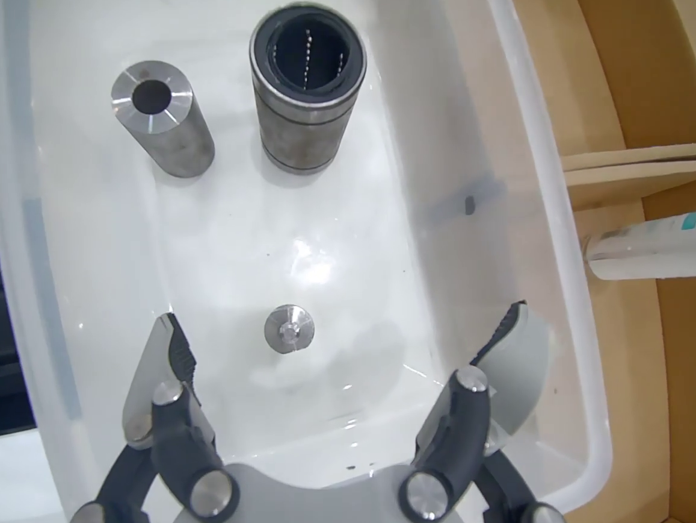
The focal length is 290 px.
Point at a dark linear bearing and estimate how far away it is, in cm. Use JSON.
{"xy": [306, 105], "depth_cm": 12.1}
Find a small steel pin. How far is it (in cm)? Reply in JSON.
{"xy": [290, 328], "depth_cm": 14.1}
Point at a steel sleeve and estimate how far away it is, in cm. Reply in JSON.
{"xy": [163, 126], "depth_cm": 13.2}
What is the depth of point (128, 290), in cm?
17.7
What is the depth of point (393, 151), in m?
0.20
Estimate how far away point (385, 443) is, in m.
0.20
